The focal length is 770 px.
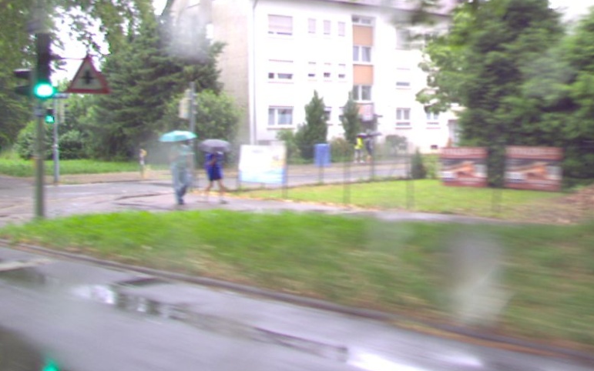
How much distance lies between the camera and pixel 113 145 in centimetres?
5136

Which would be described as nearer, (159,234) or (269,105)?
(159,234)

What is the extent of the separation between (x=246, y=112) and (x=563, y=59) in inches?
1103

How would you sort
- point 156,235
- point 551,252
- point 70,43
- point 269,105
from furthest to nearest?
point 269,105 → point 70,43 → point 156,235 → point 551,252

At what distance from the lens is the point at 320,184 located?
27.2m

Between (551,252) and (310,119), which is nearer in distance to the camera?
(551,252)

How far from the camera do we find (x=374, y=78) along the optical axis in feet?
173

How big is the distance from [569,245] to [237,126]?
32834mm

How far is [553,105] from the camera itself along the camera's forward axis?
21619 mm

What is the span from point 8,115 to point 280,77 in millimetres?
30007

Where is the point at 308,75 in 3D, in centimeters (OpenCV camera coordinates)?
(80, -692, 4957)

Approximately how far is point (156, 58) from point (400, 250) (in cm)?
3837

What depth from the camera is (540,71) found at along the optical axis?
22.7 m

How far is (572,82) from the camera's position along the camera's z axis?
70.4ft

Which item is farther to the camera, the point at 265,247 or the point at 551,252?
the point at 265,247

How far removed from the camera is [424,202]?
796 inches

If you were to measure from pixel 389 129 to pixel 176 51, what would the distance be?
53.9 ft

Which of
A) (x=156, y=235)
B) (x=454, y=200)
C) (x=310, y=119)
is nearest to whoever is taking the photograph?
(x=156, y=235)

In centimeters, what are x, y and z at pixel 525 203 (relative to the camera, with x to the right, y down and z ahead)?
(587, 46, 1921)

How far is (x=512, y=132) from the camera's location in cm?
2321

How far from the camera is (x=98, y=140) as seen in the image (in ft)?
166

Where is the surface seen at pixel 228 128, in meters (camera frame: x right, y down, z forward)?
(-3.44, -2.84, 40.09)

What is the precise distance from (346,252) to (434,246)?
112cm
